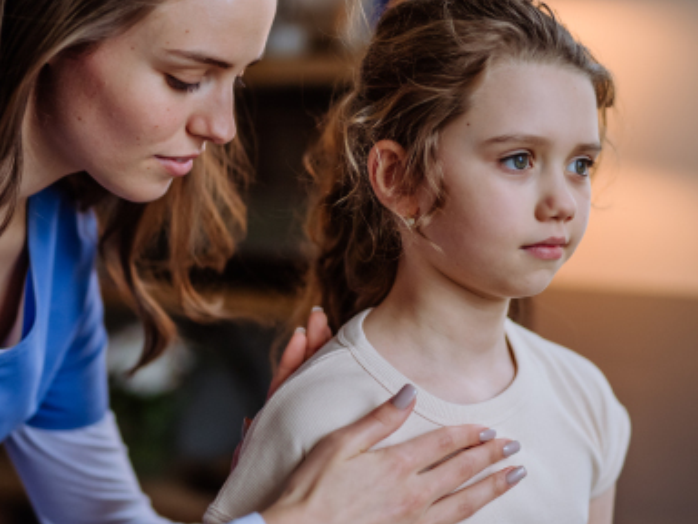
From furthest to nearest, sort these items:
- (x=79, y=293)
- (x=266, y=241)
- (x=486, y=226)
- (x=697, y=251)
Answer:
(x=266, y=241)
(x=697, y=251)
(x=79, y=293)
(x=486, y=226)

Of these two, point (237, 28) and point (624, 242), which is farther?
point (624, 242)

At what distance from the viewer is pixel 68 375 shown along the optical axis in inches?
43.1

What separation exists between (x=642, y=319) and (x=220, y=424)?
114cm

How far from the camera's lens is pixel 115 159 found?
0.78m

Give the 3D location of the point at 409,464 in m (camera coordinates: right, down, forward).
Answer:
(0.05, 0.16, 0.70)

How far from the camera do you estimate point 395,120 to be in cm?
77

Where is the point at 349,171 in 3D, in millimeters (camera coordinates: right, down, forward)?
(1, -82, 822)

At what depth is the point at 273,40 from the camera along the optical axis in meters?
2.05

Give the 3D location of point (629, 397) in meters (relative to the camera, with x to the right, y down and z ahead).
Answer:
(0.47, 0.22, 1.50)

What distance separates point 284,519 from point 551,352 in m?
0.34

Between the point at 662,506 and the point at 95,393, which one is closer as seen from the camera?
the point at 95,393

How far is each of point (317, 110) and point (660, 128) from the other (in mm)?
799

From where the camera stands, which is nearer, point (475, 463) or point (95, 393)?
point (475, 463)

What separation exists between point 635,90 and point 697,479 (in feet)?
2.10

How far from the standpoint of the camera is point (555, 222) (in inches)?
27.8

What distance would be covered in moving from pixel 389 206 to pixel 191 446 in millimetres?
1631

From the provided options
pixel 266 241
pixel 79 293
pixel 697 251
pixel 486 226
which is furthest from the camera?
pixel 266 241

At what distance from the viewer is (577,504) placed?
0.79 m

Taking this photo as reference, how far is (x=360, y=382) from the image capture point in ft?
2.50

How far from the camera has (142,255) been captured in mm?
1133

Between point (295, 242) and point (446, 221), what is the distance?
1111mm

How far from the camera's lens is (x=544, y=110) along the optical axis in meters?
0.71
